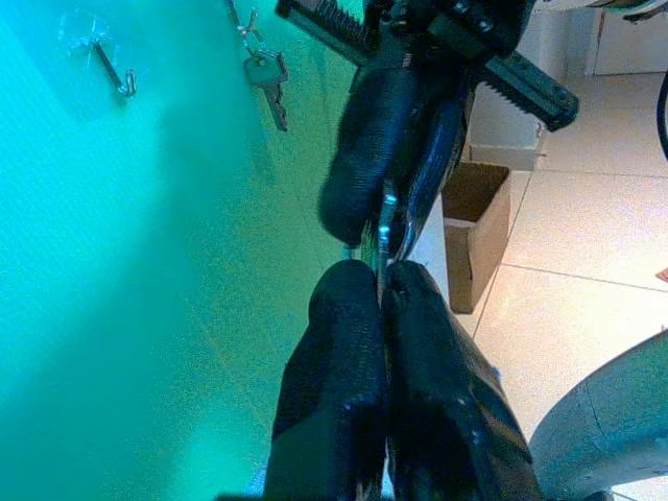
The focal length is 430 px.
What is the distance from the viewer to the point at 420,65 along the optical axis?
0.424ft

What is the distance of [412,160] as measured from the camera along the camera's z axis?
0.413ft

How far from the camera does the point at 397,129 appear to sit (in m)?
0.120

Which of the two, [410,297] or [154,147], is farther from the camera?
[154,147]

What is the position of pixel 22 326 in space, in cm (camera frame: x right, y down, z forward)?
(-13.4, 3.2, 18.0)

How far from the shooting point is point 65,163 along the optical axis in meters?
0.185

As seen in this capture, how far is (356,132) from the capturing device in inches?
4.79

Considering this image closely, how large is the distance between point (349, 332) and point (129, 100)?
0.624ft

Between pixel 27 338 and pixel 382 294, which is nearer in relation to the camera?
pixel 382 294

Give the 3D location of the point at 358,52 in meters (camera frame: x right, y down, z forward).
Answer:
(0.008, -0.072, 0.155)

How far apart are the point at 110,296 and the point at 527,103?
205 mm

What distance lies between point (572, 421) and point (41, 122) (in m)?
0.459

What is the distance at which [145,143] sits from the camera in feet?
0.707

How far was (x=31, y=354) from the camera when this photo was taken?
0.606 feet

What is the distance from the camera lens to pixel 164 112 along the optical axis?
222mm

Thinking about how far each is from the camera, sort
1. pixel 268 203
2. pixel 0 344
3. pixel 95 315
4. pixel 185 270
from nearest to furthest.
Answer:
pixel 0 344, pixel 95 315, pixel 185 270, pixel 268 203

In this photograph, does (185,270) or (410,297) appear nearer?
(410,297)

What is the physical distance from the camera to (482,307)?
108.5cm

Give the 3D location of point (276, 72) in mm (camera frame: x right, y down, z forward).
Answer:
(-38, -110, 264)

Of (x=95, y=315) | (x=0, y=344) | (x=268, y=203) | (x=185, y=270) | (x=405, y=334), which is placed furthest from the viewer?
(x=268, y=203)

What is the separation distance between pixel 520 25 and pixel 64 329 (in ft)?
0.718

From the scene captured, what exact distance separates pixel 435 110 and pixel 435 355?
92 mm

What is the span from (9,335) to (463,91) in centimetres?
20.2
